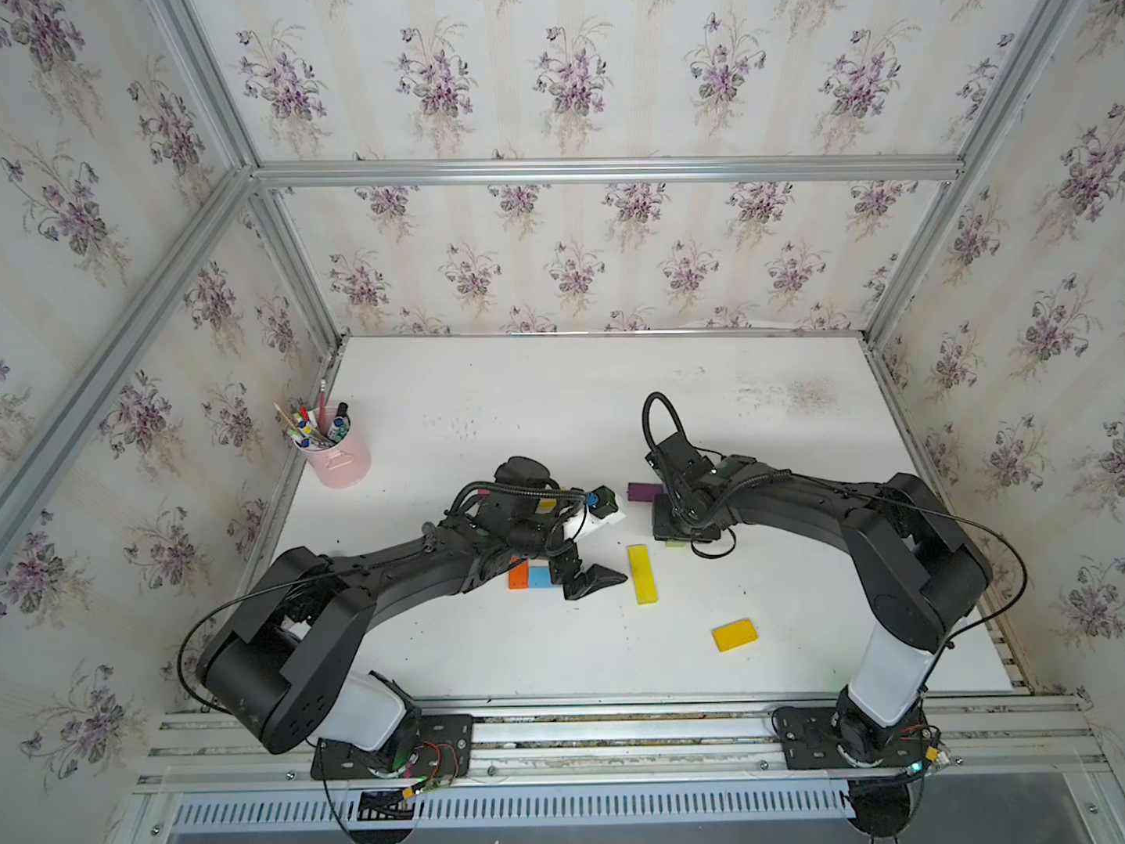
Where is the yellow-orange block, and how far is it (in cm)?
(735, 635), 83.9 cm
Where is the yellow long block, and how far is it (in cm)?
(645, 584), 88.4 cm
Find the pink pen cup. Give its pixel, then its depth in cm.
(344, 464), 94.8 cm
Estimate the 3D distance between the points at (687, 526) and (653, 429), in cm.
15.0
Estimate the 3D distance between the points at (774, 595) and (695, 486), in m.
0.308
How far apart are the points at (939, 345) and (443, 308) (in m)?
0.989
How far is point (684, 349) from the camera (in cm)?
127.4
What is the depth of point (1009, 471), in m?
0.917
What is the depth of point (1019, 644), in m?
0.881
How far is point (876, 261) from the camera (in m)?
1.164
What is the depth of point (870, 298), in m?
1.230
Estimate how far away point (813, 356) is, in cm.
122.3
